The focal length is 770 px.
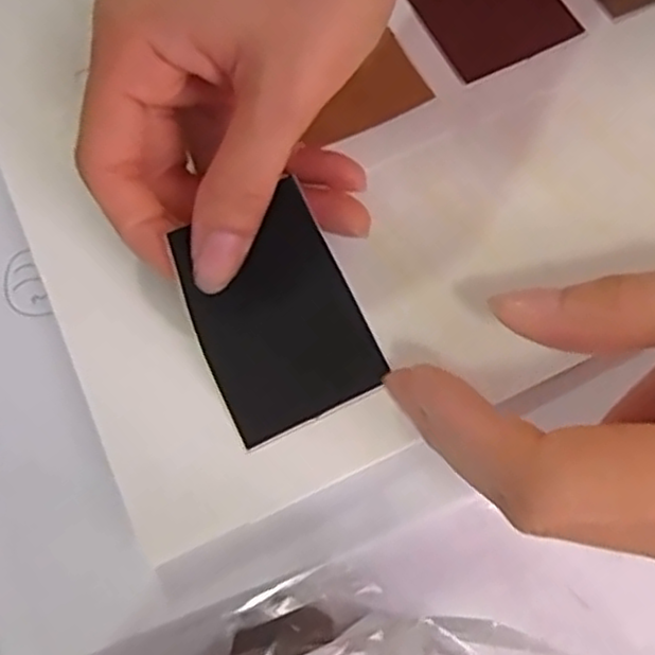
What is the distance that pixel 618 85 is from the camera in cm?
26.6

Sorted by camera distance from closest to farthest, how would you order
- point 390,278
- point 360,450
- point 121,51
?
1. point 121,51
2. point 360,450
3. point 390,278

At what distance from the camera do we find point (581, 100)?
10.41 inches

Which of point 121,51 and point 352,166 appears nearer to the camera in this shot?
point 121,51

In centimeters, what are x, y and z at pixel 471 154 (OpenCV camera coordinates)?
(4.8, -5.8, 25.8)

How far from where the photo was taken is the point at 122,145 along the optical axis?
0.211 meters

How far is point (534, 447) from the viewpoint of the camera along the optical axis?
0.157 meters

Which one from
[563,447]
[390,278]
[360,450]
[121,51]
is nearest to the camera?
[563,447]

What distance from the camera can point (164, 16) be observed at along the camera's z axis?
0.646 ft

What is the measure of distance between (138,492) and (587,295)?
0.131 metres

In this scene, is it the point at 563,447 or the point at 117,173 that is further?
the point at 117,173

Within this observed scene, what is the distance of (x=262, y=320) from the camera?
226 millimetres

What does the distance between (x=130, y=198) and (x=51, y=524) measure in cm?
10.3

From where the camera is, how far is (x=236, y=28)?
0.197 m

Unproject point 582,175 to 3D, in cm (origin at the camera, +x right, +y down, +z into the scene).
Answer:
(8.4, -5.1, 25.5)

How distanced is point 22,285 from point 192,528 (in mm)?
101

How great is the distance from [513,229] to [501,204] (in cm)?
1.0

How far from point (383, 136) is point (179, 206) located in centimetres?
7.4

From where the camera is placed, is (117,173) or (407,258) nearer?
(117,173)

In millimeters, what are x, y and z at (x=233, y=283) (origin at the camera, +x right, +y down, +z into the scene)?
(-28, -13, 225)

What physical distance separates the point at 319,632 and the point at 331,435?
0.196 feet

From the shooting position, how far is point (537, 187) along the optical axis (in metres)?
0.254

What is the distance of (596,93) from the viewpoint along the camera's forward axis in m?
0.265
